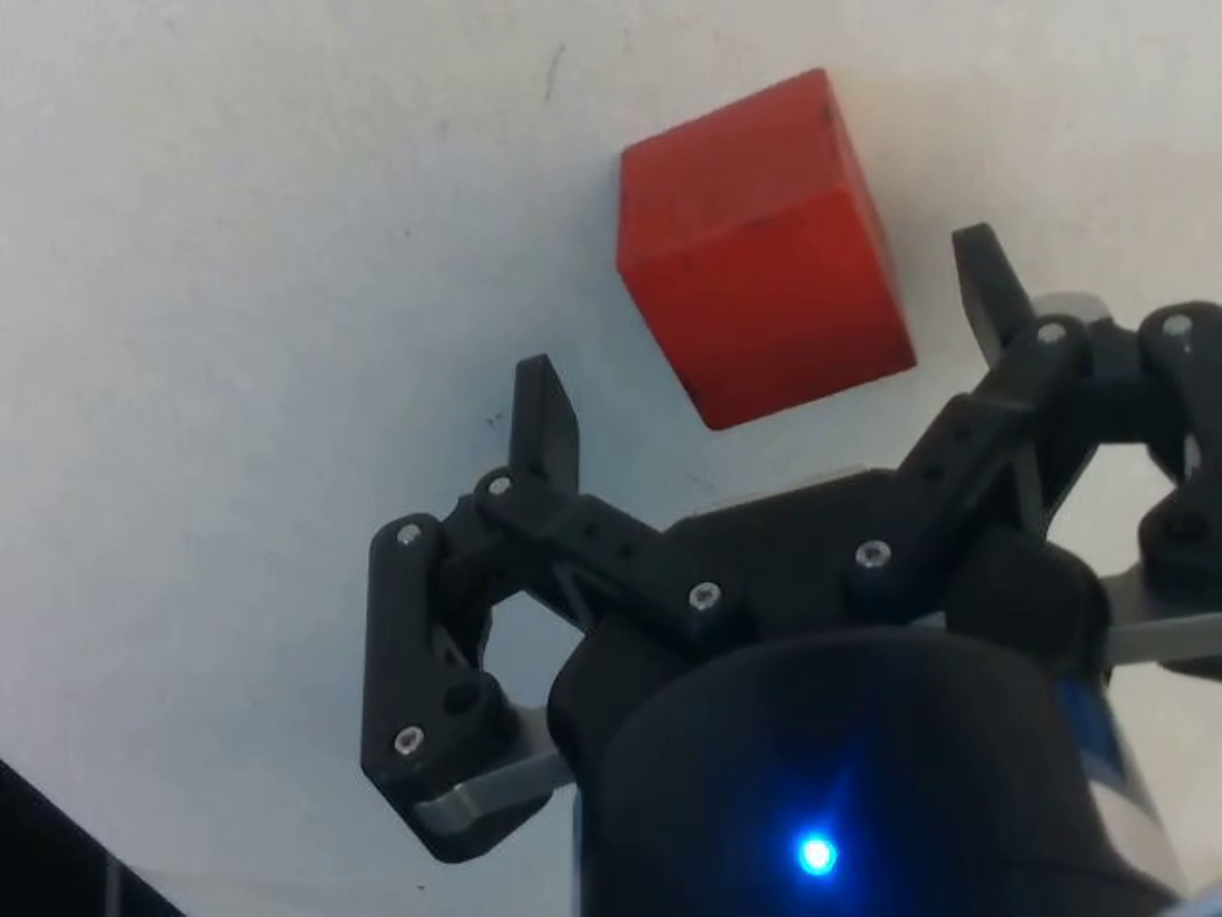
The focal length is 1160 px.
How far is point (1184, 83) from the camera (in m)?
0.255
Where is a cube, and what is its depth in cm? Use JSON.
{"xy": [762, 251], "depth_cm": 22.9}
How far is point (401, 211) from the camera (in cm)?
28.3
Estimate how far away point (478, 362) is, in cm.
31.5
